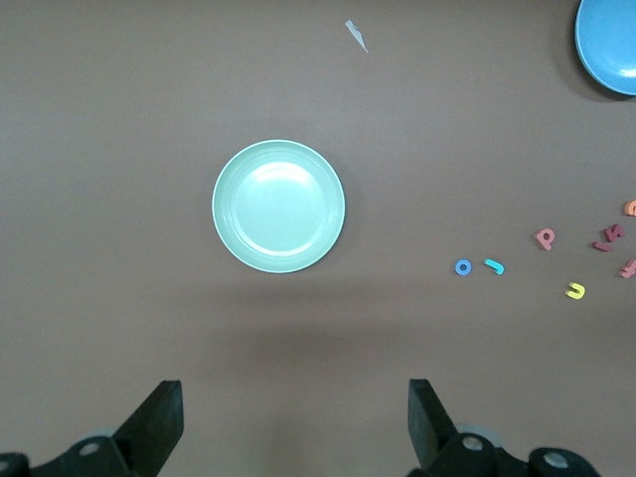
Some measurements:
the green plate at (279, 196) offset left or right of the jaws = 0.054m left
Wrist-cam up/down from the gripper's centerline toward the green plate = up
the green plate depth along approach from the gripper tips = 0.435m
